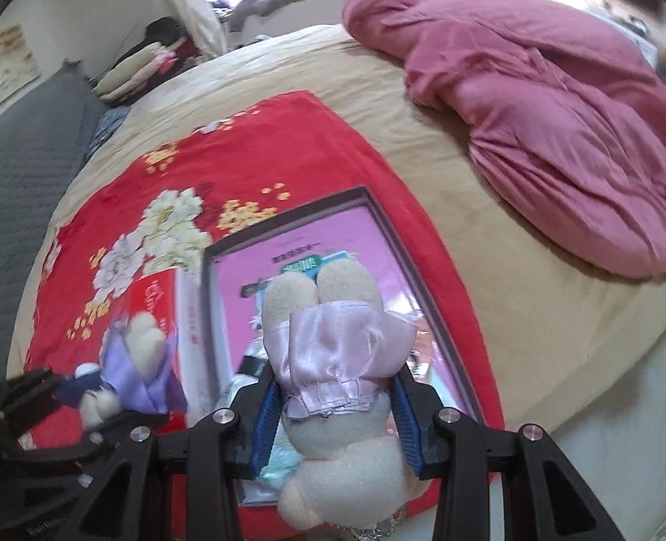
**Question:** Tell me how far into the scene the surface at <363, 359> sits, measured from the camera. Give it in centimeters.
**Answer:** 9.1

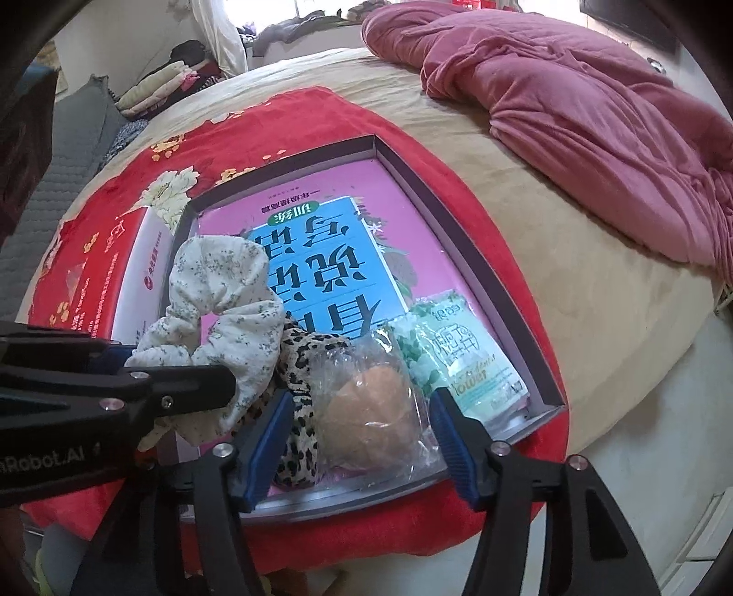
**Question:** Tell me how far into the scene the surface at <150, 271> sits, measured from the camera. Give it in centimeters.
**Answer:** 17.0

